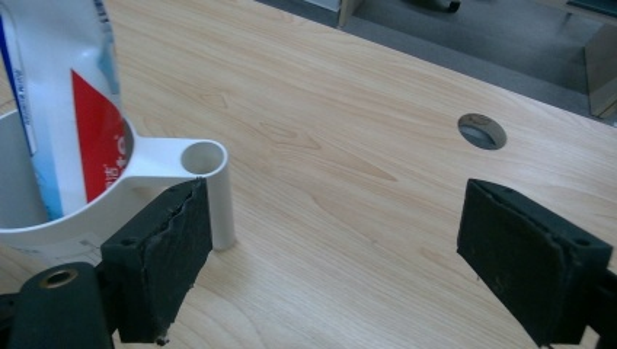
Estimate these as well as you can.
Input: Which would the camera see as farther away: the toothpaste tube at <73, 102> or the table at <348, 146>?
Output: table
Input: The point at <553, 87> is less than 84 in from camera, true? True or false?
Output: true
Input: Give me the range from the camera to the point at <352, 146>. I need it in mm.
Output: 289
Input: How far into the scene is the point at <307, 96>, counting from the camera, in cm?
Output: 32.0
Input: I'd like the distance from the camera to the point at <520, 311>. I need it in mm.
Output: 73
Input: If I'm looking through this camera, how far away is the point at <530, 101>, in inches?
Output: 13.9
